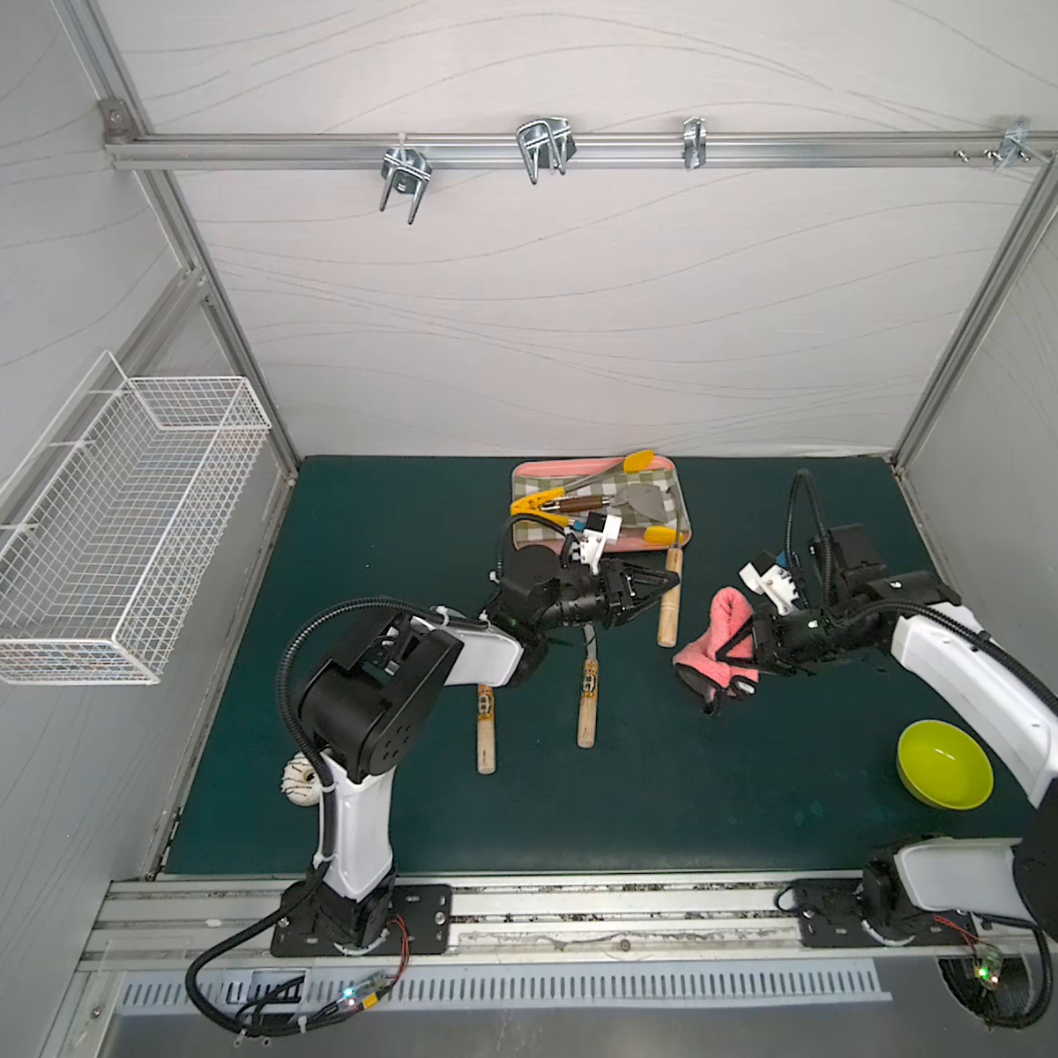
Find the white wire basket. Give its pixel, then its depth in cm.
(93, 563), 69.3 cm
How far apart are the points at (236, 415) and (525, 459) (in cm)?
54.6
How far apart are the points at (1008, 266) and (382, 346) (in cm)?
97.7
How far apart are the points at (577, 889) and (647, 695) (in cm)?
26.6
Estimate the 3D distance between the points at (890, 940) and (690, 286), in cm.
89.9
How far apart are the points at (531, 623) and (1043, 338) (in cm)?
83.2
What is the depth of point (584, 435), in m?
1.224
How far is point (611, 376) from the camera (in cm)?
115.2
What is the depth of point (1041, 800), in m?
0.457
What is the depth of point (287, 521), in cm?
115.0
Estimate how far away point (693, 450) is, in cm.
126.0
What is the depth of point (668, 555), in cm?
84.7
